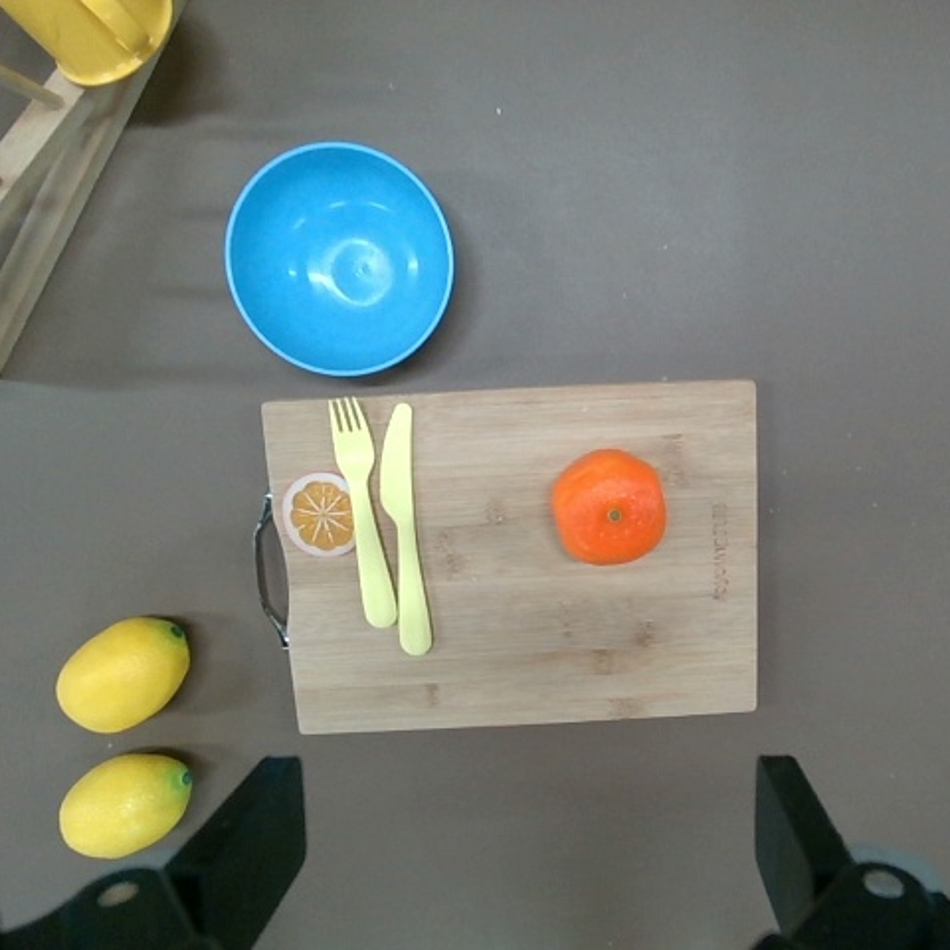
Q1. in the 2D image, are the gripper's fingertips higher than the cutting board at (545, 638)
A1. No.

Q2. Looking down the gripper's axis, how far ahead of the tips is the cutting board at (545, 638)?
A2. 369 mm from the fingertips.

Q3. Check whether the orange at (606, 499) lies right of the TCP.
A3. yes

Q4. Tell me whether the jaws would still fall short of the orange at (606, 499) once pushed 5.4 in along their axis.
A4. yes

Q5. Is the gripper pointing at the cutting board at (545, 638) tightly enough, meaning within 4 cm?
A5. no

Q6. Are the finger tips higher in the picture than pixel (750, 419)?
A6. No.

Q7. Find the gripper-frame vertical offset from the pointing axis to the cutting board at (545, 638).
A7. It's 79 mm down.

